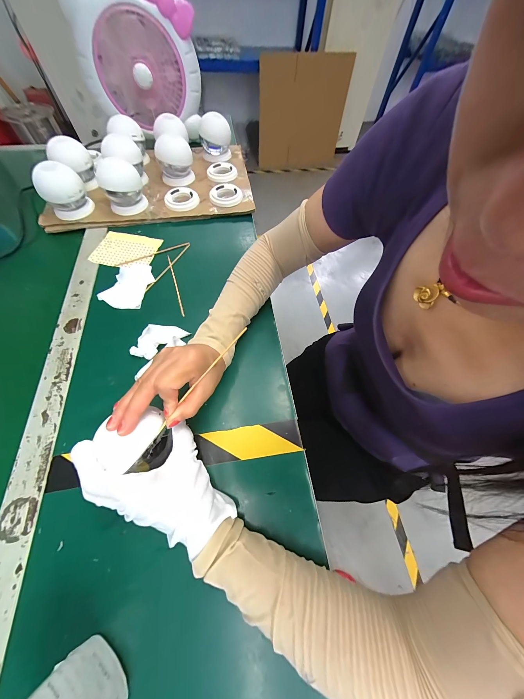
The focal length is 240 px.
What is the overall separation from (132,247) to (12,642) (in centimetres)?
52.6

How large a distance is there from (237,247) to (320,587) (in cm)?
59.3

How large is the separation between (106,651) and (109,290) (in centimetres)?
42.6

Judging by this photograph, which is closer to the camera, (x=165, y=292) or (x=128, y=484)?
(x=128, y=484)

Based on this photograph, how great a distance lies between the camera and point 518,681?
5.19 inches

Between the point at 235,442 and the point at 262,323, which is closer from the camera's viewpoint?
the point at 235,442

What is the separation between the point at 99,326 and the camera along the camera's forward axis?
1.222ft

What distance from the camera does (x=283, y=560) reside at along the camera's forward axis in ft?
0.704

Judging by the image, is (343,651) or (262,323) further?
(262,323)

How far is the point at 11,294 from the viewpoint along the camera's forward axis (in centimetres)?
69.7

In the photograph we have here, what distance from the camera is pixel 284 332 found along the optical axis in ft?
4.211

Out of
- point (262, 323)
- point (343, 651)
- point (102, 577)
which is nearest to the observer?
point (343, 651)

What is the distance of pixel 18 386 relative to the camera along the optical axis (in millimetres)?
820

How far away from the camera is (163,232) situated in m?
0.504

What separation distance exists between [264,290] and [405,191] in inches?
8.00

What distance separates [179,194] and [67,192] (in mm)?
206

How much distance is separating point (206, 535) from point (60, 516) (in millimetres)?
175

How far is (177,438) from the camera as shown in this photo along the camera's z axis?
0.248 metres

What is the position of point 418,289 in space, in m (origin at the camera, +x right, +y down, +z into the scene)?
(0.132, -0.050, 0.200)

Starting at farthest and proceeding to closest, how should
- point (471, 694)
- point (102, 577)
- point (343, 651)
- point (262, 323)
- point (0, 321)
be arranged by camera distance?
point (0, 321)
point (262, 323)
point (102, 577)
point (343, 651)
point (471, 694)

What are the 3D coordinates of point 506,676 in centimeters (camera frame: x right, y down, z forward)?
(14.0, 18.7, 13.6)

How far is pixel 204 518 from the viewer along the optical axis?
214 mm

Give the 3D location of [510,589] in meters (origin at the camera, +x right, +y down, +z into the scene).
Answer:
(0.148, 0.143, 0.142)
